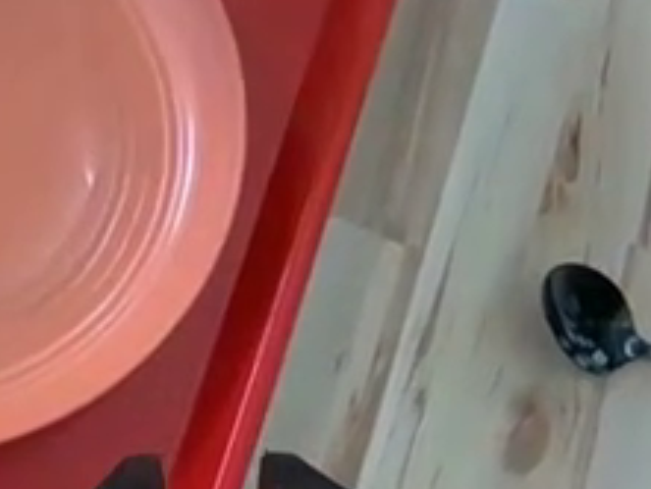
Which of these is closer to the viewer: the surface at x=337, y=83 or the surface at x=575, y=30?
surface at x=337, y=83
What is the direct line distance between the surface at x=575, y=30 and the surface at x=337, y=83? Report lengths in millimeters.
132
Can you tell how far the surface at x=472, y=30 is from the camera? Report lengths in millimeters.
456
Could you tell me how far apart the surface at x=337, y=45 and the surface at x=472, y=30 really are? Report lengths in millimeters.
71
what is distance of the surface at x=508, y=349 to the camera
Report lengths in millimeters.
422
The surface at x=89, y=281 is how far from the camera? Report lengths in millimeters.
348
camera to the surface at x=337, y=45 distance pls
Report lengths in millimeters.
419
